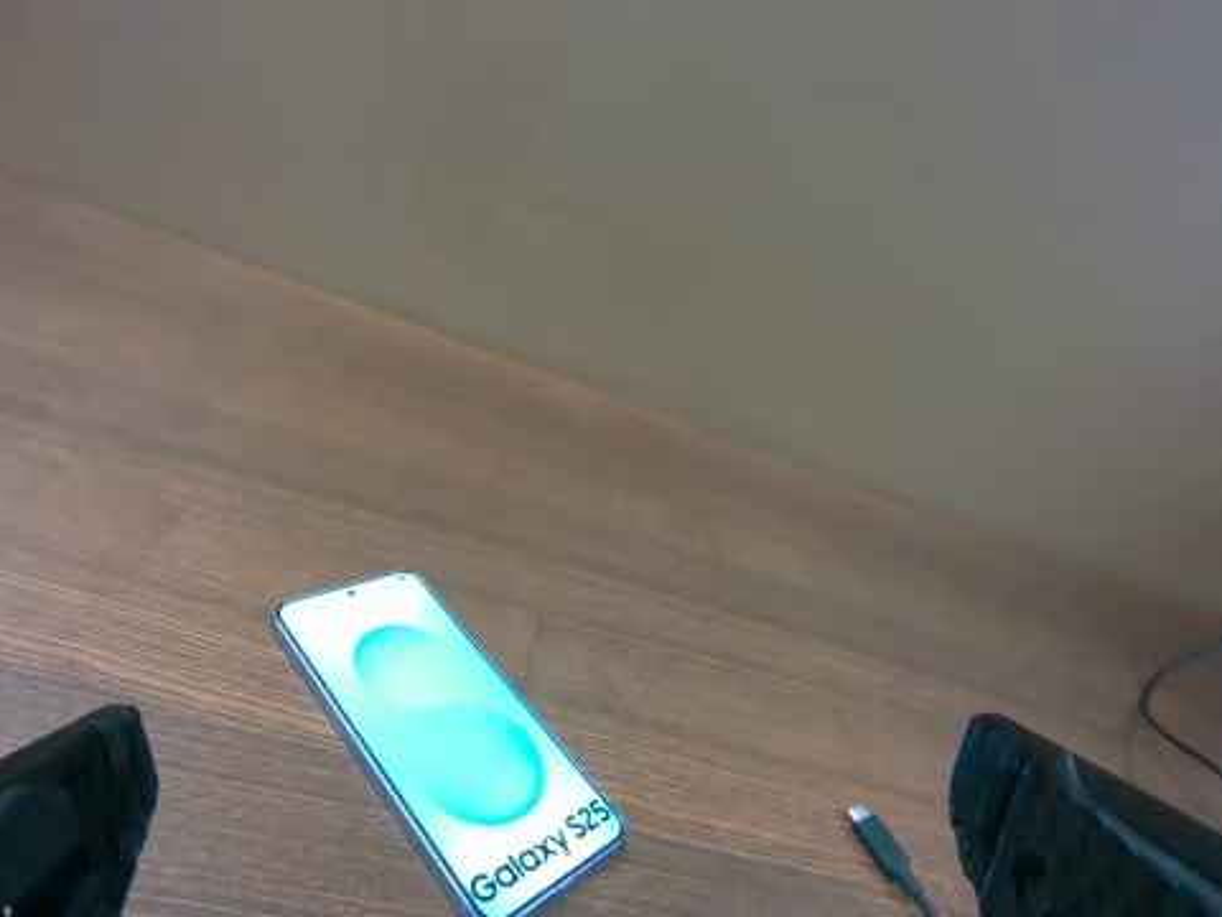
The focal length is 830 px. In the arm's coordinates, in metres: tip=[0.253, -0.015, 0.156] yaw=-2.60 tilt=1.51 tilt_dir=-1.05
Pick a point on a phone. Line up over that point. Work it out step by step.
Phone: pixel (497, 801)
Where the gripper would land: below the picture
Offset right in the picture ≈ 0.041 m
Offset up in the picture ≈ 0.125 m
Picture right, in the arm's axes = (cos(yaw), sin(yaw)) = (cos(-2.60), sin(-2.60)) = (-0.857, -0.516)
Picture up, in the arm's axes = (-sin(yaw), cos(yaw)) = (0.516, -0.857)
Move = offset right · picture right + offset up · picture up = 0.041 · (-0.857, -0.516) + 0.125 · (0.516, -0.857) = (0.029, -0.128) m
Target = tip + move = (0.253, -0.015) + (0.029, -0.128) = (0.282, -0.143) m
Length of the move = √(0.029² + (-0.128)²) = 0.131 m
Lined up before moving (within 0.02 m)? 0.131 ≥ 0.02, so no
